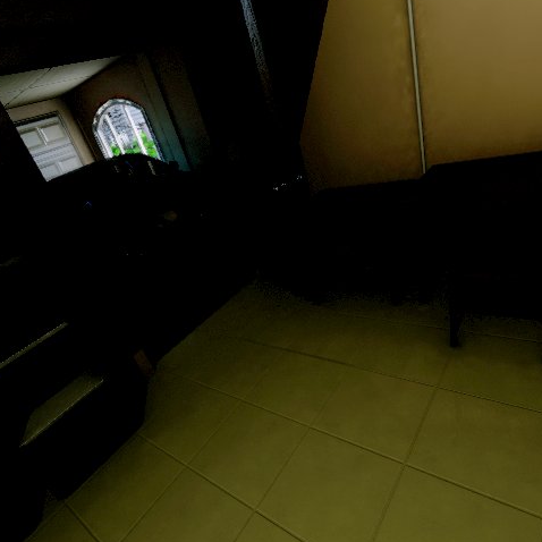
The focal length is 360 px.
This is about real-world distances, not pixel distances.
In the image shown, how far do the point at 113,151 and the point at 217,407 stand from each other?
15.9m

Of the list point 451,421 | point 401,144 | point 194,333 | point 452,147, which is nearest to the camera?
point 451,421

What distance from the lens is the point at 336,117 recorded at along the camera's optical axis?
9.49 ft

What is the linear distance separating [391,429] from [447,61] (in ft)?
7.14

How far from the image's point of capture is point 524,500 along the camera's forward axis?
137cm

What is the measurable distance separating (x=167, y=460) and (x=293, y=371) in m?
0.92

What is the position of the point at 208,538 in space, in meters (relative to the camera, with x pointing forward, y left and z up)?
(1.53, 0.28, -1.19)

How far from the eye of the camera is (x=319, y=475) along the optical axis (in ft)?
5.45

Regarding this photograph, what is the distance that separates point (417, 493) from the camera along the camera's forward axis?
1482 millimetres

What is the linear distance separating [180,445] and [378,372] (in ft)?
4.05

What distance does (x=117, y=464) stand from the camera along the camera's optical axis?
6.70ft

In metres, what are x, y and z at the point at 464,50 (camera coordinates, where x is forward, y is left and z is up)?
(2.27, -1.13, 1.29)

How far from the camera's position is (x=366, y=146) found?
287cm

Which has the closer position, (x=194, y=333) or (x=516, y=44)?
(x=516, y=44)

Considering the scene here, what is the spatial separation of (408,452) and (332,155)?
7.46 ft

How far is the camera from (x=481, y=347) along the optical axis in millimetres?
2103

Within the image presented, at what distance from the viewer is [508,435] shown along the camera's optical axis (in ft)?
5.26

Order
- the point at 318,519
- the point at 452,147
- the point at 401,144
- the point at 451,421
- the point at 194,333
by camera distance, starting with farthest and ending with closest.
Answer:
the point at 194,333 > the point at 401,144 > the point at 452,147 > the point at 451,421 > the point at 318,519

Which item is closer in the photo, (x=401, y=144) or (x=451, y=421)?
(x=451, y=421)

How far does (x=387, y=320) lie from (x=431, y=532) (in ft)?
4.53

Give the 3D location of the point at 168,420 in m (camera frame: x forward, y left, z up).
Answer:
(2.26, 0.66, -0.97)

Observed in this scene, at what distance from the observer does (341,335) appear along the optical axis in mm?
2546

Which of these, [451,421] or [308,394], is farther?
[308,394]
